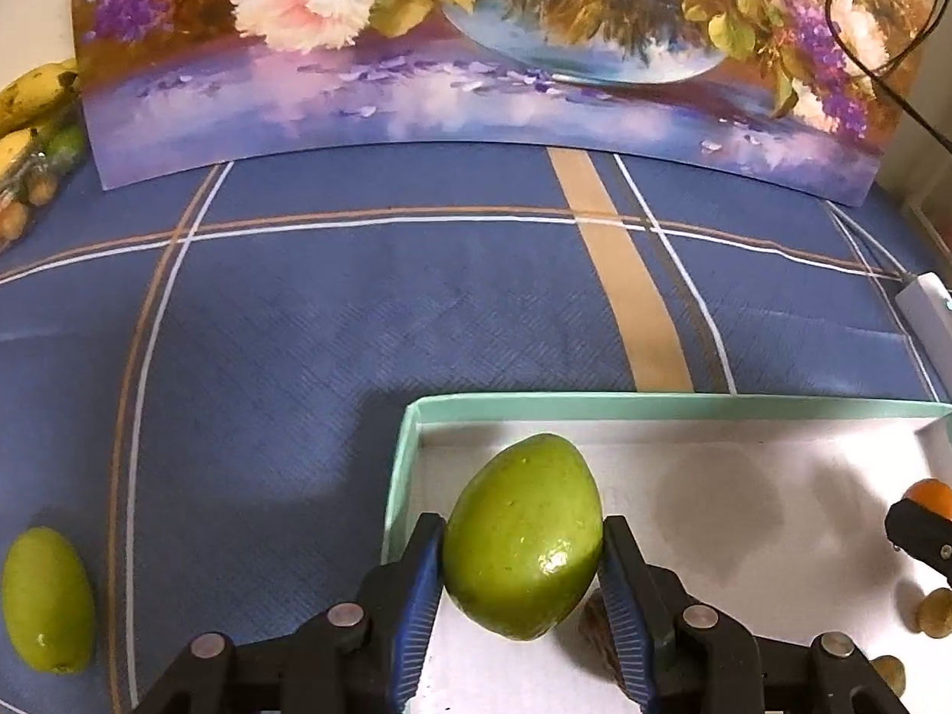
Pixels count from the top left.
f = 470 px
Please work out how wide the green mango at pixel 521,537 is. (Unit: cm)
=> 4.3 centimetres.
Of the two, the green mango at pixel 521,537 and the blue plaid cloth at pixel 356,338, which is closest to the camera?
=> The green mango.
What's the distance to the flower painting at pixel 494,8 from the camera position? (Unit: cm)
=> 18.1 centimetres.
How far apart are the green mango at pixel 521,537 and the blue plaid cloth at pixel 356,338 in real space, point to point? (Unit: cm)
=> 10.8 centimetres.
